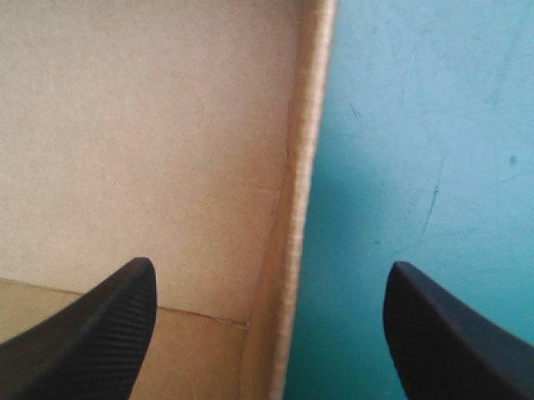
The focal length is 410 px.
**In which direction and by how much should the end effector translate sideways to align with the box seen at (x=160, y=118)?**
5.4 centimeters left

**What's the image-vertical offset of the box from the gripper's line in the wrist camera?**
3.0 centimeters up

